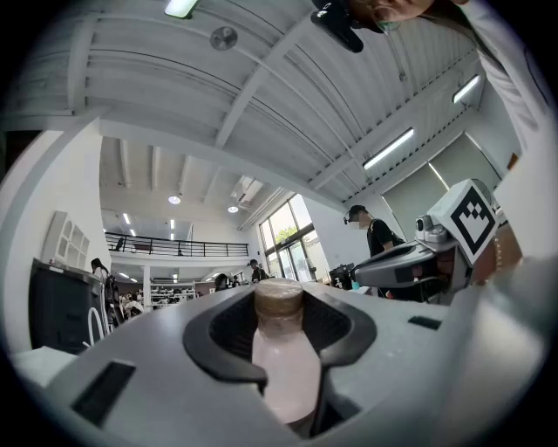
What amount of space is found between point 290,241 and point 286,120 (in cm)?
507.7

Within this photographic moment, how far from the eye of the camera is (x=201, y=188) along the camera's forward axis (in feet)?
19.533

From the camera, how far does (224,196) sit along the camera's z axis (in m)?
6.892

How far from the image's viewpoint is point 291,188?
90.79 inches

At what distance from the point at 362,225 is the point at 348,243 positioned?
2727 millimetres

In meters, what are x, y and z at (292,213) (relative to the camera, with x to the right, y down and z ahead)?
(0.685, -0.387, 6.120)

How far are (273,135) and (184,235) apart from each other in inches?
309.97

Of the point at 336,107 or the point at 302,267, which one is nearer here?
the point at 336,107

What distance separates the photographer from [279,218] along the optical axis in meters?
6.826

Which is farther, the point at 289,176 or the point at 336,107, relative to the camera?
the point at 289,176

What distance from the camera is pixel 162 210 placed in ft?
17.181

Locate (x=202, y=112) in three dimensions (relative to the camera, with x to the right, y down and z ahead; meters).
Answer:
(-0.824, -1.202, 1.072)

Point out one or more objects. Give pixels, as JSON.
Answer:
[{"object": "pink bottle", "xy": [283, 367]}]

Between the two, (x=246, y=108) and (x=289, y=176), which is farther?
(x=289, y=176)

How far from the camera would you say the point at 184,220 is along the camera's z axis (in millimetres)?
5950

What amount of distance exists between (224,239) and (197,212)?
2.148 meters

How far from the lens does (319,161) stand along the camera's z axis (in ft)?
7.242

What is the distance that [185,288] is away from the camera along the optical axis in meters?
4.912
